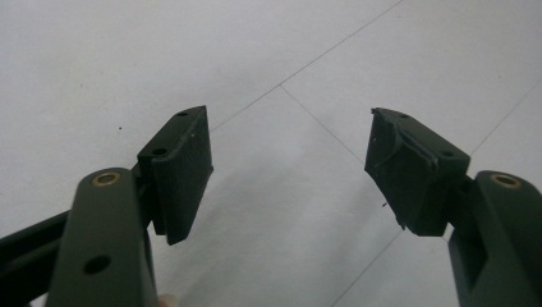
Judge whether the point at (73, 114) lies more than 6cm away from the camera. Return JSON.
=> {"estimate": true}
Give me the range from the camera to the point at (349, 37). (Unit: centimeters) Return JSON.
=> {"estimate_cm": 16.9}
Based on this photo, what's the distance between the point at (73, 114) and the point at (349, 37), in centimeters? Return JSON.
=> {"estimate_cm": 16.0}
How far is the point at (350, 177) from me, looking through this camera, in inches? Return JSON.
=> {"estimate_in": 5.1}
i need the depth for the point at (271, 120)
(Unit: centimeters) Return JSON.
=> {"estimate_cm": 14.3}
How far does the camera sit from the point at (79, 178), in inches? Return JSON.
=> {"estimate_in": 5.0}
